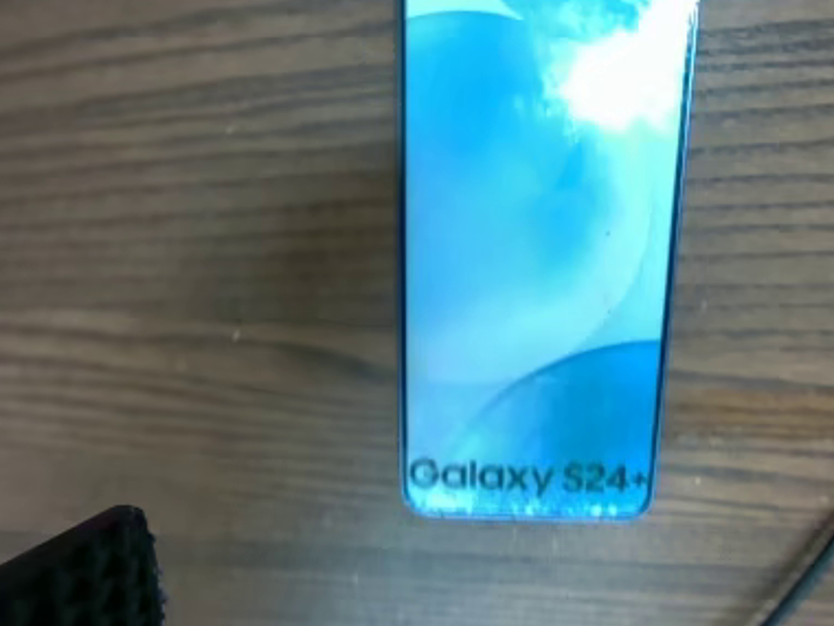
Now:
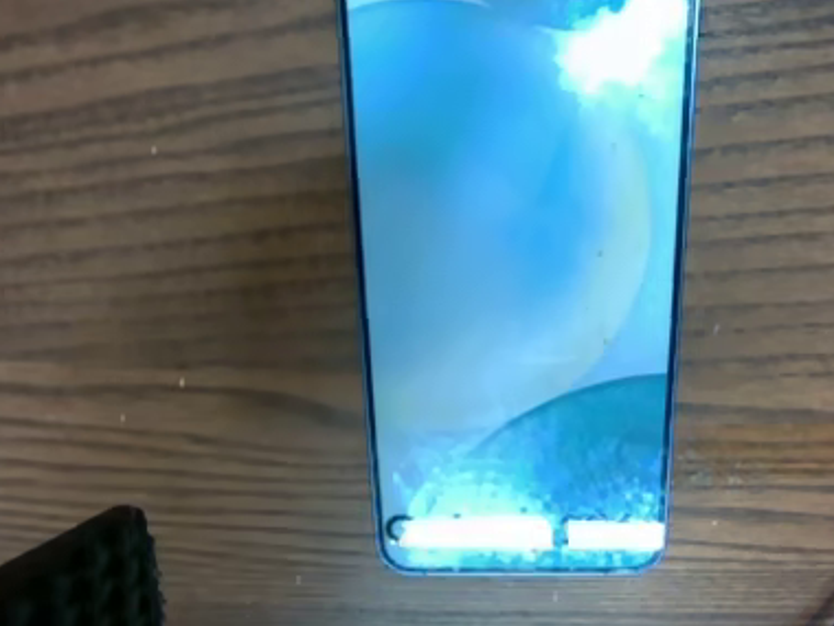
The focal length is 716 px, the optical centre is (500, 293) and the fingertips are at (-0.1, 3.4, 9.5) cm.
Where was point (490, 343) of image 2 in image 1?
[509, 309]
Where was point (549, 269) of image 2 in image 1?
[561, 246]
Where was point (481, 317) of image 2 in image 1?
[503, 286]
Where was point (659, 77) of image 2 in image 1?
[661, 87]
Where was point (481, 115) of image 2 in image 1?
[513, 111]
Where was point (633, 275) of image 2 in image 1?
[634, 254]
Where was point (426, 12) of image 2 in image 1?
[472, 23]
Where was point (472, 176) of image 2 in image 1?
[504, 164]
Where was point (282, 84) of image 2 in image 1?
[344, 78]
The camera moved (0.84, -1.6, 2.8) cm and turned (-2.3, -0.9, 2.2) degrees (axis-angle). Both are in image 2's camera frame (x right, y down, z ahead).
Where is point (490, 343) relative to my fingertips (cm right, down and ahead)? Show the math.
Match in image 1: (509, 309)
Lens distortion: small
With the camera's turn undone = (509, 309) rotated by (2.3, 0.9, -2.2) degrees = (520, 280)
Shift in y = 280 - 343 = -63 px
Pixels from centre = 280 - 293 = -13 px
Depth = (focal length · move down - pixels from centre · move ahead) / shift = (716 · (-1.6) - (-13) · 2.8) / (-63) = (-1145.6 - (-36.4)) / (-63) = -1109.2 / (-63) = 17.6 cm
Right of the camera = (x - centre x) · depth / focal length = (490 - 500) · 17.6 / 716 = -0.2 cm
Down from the camera = (y - centre y) · depth / focal length = (343 - 293) · 17.6 / 716 = 1.2 cm
From the fingertips = (right, down, depth) - fingertips = (-0.2, 1.2, 17.6) - (-0.1, 3.4, 9.5) = (-0.1, -2.2, 8.1) cm
Is that point where the fingertips would close? no
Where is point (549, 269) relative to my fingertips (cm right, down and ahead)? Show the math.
Match in image 1: (561, 246)
Lens distortion: small
With the camera's turn undone = (561, 246) rotated by (2.3, 0.9, -2.2) degrees = (570, 214)
Shift in y = 214 - 269 = -55 px
Pixels from centre = 214 - 293 = -79 px
Depth = (focal length · move down - pixels from centre · move ahead) / shift = (716 · (-1.6) - (-79) · 2.8) / (-55) = (-1145.6 - (-221.2)) / (-55) = -924.4 / (-55) = 16.8 cm
Right of the camera = (x - centre x) · depth / focal length = (549 - 500) · 16.8 / 716 = 1.1 cm
Down from the camera = (y - centre y) · depth / focal length = (269 - 293) · 16.8 / 716 = -0.6 cm
From the fingertips = (right, down, depth) - fingertips = (1.1, -0.6, 16.8) - (-0.1, 3.4, 9.5) = (1.2, -4.0, 7.3) cm
Is that point where the fingertips would close? no
